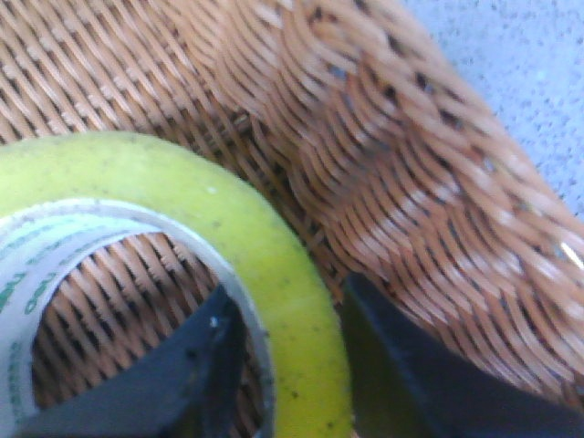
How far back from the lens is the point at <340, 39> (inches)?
approximately 4.0 in
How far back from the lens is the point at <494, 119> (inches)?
approximately 3.6 in
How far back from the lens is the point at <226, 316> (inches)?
approximately 3.6 in
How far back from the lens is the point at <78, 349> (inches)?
approximately 5.6 in
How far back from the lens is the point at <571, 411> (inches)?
approximately 2.2 in
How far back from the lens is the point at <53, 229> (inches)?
approximately 4.2 in
